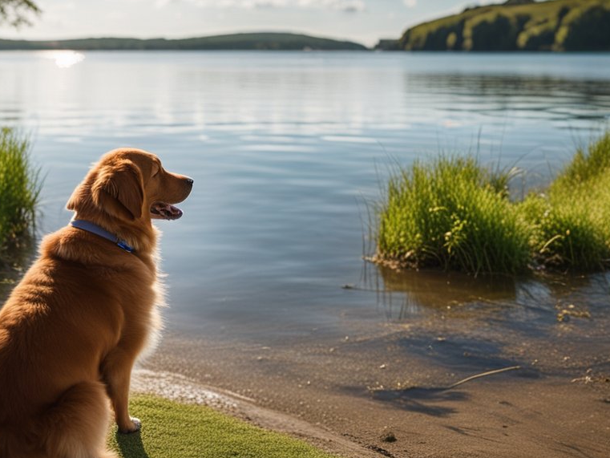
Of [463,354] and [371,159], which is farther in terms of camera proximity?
[371,159]

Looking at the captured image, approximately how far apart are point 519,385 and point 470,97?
40.3 meters

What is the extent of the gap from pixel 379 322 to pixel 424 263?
2.69 metres

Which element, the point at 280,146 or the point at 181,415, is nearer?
the point at 181,415

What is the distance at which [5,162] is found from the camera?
11120 millimetres

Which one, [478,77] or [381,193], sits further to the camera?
[478,77]

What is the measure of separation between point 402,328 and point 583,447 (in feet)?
10.3

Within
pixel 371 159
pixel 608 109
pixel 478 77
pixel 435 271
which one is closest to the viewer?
pixel 435 271

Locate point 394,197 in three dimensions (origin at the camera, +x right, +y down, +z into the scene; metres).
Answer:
(1.48, -0.52, 11.38)

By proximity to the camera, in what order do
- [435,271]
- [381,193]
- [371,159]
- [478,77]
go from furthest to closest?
[478,77] → [371,159] → [381,193] → [435,271]

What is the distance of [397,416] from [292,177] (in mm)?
13711

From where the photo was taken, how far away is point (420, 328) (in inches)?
325

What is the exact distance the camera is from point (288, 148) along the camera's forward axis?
24083 mm

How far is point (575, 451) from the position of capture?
17.3ft

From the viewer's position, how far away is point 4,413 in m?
3.47

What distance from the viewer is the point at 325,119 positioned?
32.7 metres

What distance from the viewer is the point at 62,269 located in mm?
4226

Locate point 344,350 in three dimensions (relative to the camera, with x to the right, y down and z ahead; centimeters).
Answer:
(43, 136, 754)

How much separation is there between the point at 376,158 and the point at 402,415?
16.4 meters

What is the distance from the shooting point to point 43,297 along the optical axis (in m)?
3.93

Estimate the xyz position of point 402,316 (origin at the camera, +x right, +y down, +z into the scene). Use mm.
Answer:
(1241, 1119, 8716)

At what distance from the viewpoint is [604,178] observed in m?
14.1

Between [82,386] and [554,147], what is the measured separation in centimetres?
2210
